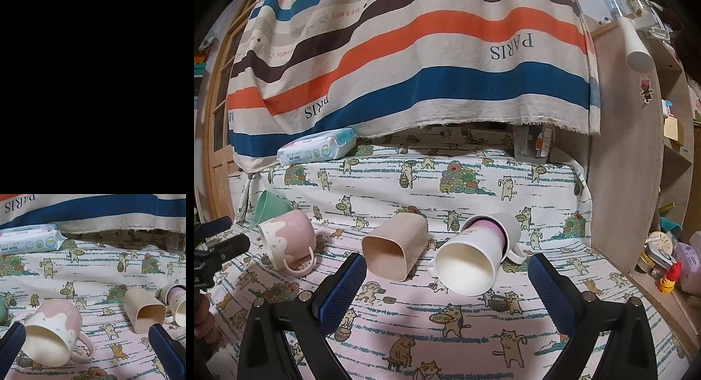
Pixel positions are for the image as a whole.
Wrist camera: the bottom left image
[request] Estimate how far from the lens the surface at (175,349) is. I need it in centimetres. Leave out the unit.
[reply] 7.1
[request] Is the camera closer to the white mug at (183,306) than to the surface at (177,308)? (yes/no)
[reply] No
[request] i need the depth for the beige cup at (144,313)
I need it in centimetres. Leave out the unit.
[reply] 33.1
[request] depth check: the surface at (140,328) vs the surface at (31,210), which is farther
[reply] surface at (31,210)
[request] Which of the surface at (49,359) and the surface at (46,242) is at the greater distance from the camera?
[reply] surface at (46,242)
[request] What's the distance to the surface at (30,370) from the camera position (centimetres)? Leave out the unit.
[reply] 18.1
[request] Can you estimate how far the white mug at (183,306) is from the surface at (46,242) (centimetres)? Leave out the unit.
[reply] 38.1
